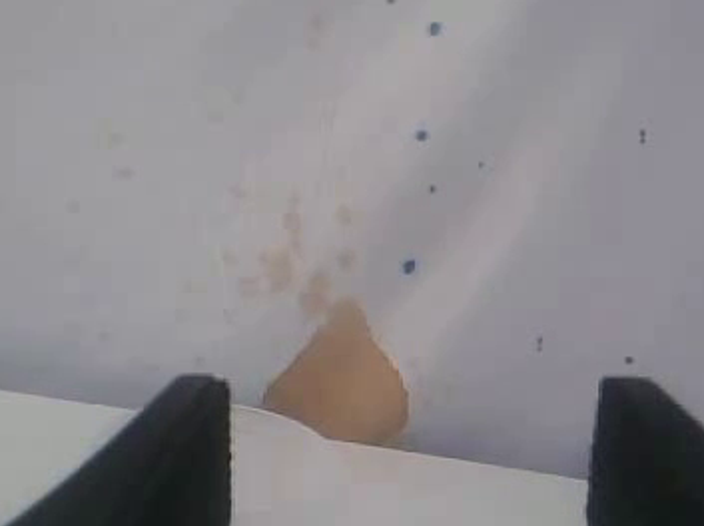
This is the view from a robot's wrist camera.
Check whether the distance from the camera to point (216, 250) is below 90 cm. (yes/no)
Yes.

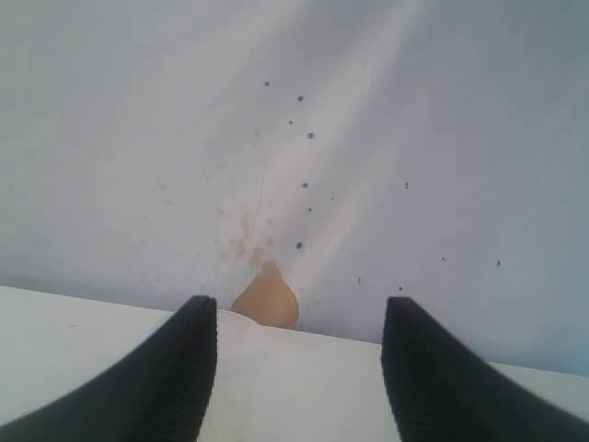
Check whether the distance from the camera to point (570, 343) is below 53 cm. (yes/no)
No.

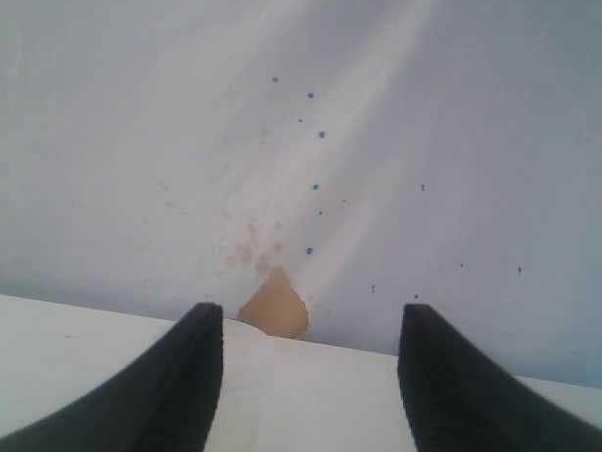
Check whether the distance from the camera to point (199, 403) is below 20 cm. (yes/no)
Yes.

